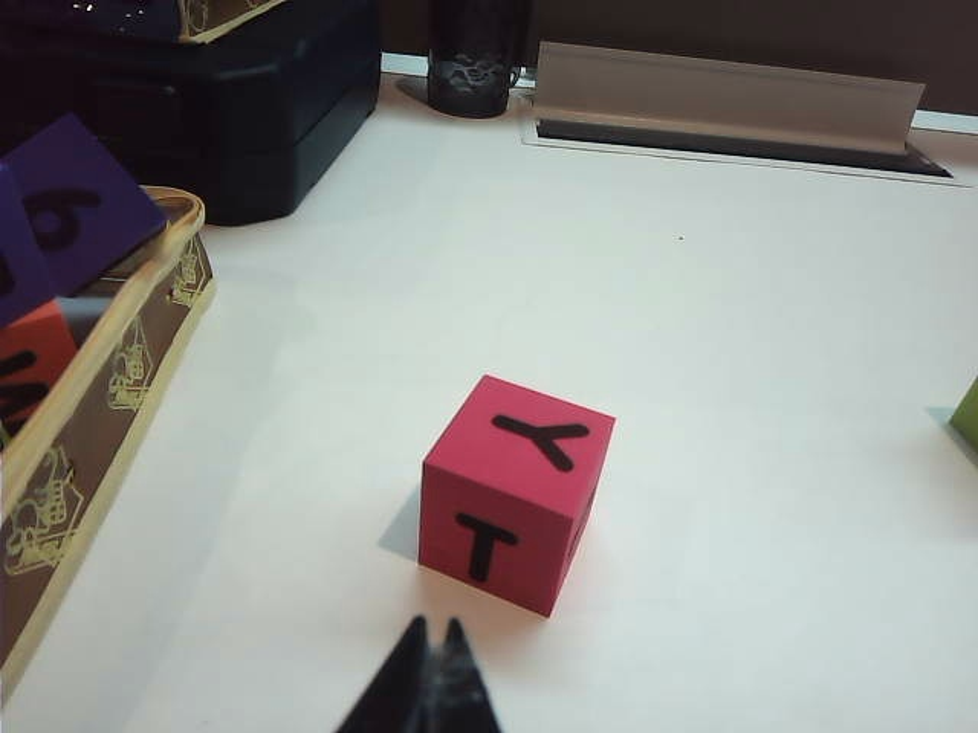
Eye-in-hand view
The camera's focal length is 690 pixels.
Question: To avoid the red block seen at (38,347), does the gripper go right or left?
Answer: Right.

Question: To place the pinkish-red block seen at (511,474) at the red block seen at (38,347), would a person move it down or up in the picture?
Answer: Up.

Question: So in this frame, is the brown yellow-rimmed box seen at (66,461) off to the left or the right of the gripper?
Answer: Left.

